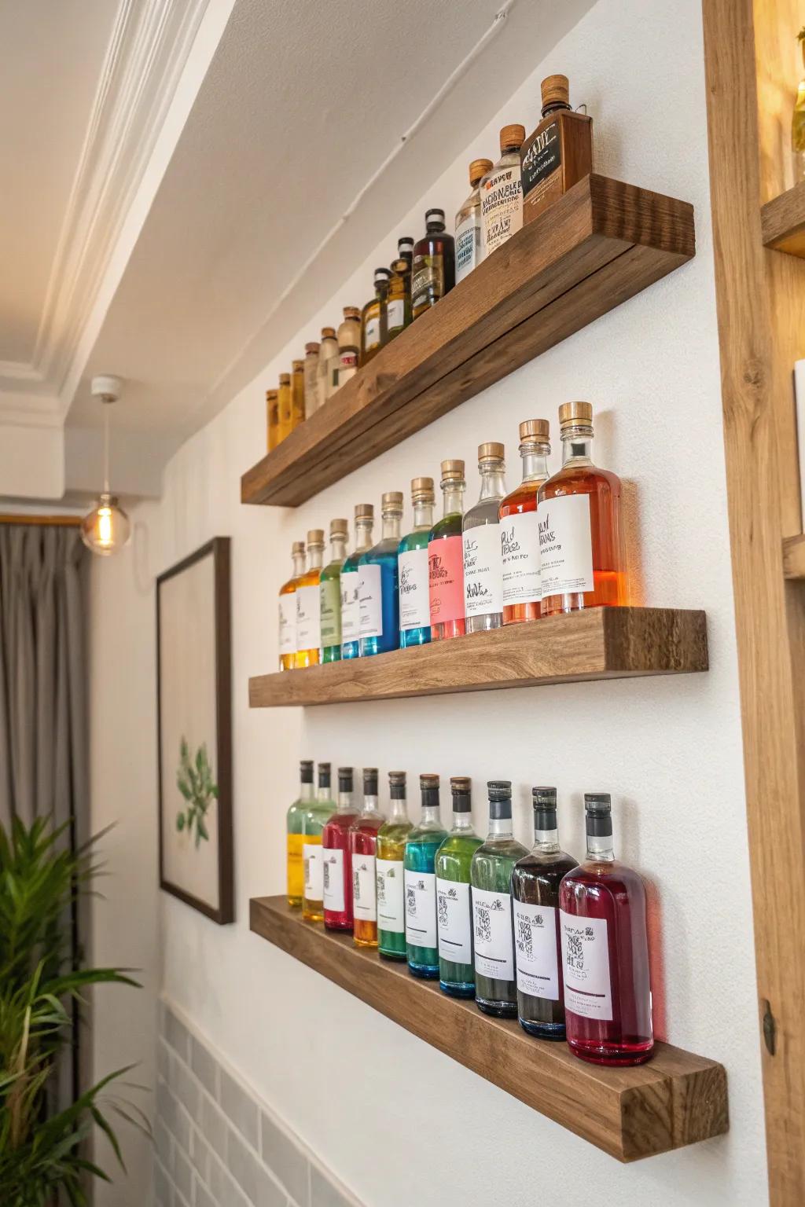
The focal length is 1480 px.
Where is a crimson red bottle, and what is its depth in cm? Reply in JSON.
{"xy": [604, 952], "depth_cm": 137.4}
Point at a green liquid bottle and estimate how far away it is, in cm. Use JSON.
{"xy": [455, 894], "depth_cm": 159.7}
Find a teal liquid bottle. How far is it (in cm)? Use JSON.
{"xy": [496, 905], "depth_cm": 151.9}
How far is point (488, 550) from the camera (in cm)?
153.0
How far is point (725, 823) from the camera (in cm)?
136.2
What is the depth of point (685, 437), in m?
1.418
